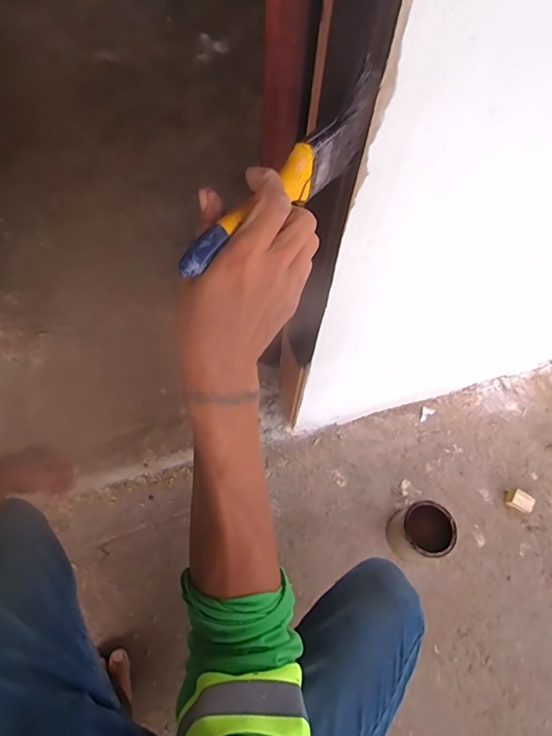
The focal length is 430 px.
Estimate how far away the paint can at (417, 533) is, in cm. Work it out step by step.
Opposite edges: (385, 530), (457, 530)
True size across the view ≈ 14.1 cm
Size in the image = 457 − 385 = 72 px
Depth = focal length × true size ÷ size in the image = 430 × 14.1 ÷ 72 = 84.2 cm
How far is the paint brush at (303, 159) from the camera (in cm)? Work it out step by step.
Opposite edges: (379, 72), (185, 277)
True size across the view ≈ 19.6 cm
Size in the image = √((379 − 185)² + (277 − 72)²) = 282 px
Depth = focal length × true size ÷ size in the image = 430 × 19.6 ÷ 282 = 29.9 cm
